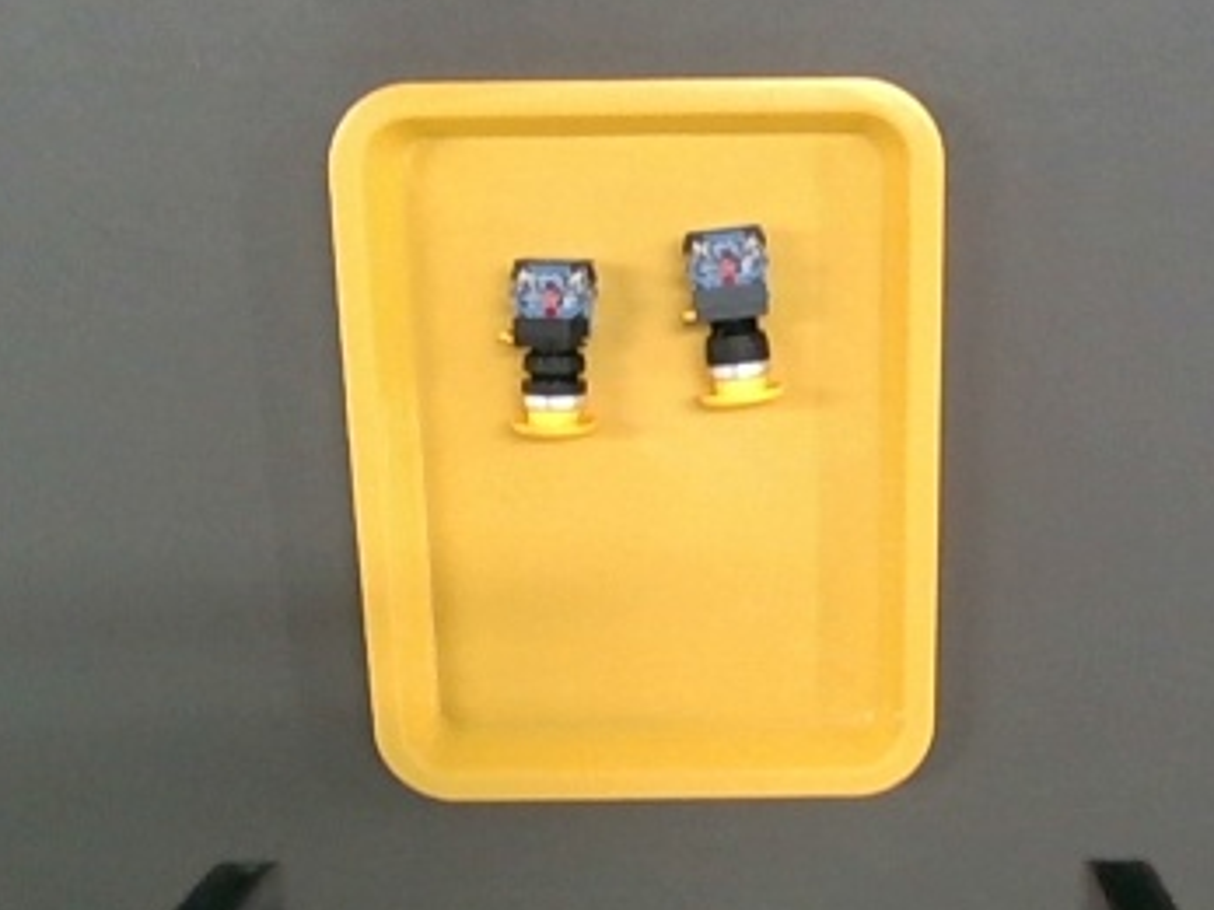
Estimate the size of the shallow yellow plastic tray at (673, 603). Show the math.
Real size ~ 33.7 cm
Edge pixels: (638, 82), (638, 796)
Apparent size = 796 - 82 = 714 px
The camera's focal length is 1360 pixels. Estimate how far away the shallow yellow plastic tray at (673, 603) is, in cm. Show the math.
Depth = focal length * real size / apparent size = 1360 * 33.7 / 714 = 64.2 cm
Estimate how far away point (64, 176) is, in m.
0.615
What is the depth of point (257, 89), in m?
0.606
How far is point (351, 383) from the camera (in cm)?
60.7
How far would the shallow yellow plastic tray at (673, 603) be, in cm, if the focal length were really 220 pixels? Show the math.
Depth = focal length * real size / apparent size = 220 * 33.7 / 714 = 10.4 cm
